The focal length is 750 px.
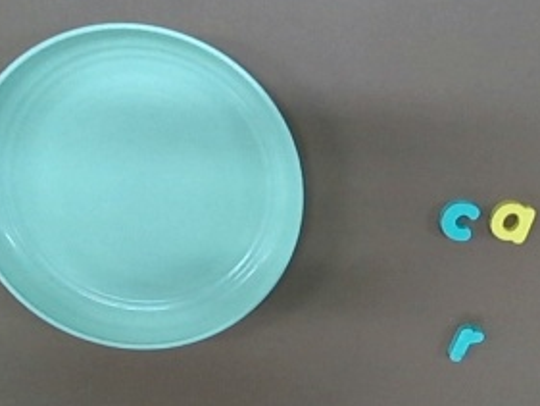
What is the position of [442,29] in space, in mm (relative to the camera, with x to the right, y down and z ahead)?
(99, -99, 430)

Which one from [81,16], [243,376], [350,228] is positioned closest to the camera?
[81,16]

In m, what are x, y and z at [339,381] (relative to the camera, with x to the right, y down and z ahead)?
(0.047, 0.121, 0.499)

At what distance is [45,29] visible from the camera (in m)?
0.432

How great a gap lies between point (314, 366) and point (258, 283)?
0.082 metres

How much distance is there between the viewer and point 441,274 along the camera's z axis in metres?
0.475

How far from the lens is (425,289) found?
47.8 cm

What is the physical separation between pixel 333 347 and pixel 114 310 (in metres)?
0.145

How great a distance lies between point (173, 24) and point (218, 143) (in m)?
0.073

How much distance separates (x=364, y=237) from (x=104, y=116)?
0.174m

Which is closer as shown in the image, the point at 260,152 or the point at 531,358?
the point at 260,152

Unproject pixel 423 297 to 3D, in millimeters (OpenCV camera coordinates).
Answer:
(100, 61, 480)

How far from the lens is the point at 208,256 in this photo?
1.529 ft

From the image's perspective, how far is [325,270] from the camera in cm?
47.5

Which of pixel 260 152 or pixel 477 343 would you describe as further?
pixel 477 343

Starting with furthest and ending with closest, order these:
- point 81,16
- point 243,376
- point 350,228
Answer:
1. point 243,376
2. point 350,228
3. point 81,16

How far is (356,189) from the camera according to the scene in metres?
0.459

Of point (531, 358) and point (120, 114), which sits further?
point (531, 358)

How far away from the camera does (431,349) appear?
491 millimetres

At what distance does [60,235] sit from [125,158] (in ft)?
0.213

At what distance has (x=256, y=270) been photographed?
0.456 m

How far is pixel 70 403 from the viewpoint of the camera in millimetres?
505

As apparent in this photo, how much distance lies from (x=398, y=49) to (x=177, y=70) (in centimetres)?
12.8
